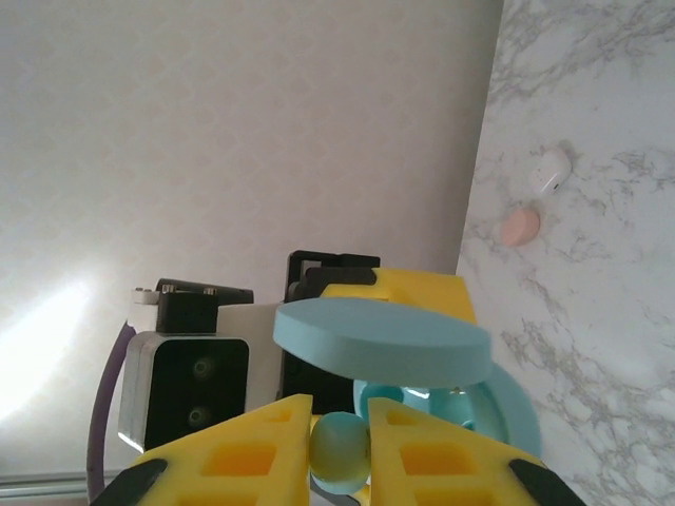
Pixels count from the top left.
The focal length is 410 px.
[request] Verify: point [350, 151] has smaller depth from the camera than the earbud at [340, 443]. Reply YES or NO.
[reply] NO.
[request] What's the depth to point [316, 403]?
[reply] 18.7 centimeters.
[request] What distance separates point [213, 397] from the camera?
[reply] 16.0 centimeters.
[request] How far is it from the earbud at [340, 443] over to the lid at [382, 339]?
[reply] 2.3 centimeters.
